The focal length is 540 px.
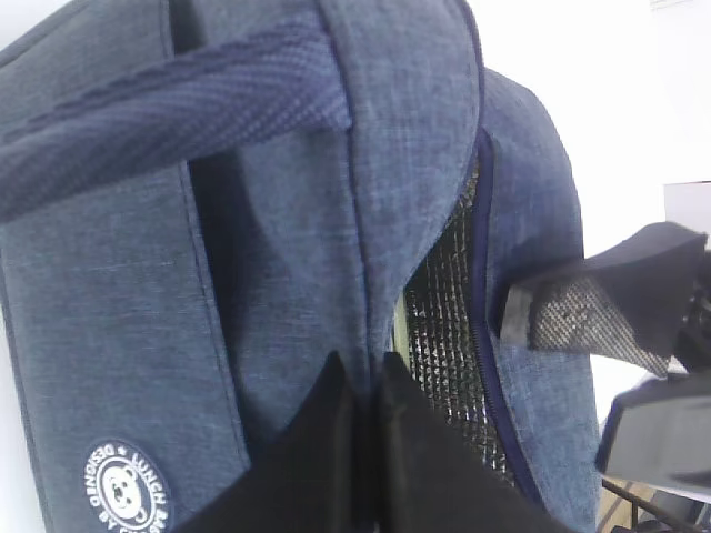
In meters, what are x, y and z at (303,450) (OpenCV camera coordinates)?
(-0.007, 0.029, 0.079)

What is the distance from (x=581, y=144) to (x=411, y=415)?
575 mm

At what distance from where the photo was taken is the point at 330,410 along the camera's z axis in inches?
3.57

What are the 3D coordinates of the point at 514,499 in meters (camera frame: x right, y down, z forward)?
(0.019, 0.031, 0.067)

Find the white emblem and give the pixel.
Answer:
[126,489]

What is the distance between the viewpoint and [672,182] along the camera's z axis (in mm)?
833

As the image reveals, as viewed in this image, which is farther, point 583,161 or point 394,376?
point 583,161

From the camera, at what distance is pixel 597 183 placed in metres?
0.633

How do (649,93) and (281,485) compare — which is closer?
(281,485)

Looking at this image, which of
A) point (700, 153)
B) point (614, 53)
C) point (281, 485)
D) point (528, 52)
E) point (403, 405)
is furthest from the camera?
point (700, 153)

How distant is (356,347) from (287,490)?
0.114 feet

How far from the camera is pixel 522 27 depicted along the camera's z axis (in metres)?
0.494

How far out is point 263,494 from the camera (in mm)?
68

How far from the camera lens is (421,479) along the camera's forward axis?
0.072 m

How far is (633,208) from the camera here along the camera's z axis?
72.3cm

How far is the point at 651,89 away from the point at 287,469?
826 mm

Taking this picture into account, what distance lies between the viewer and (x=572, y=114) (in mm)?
575

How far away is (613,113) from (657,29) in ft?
0.676
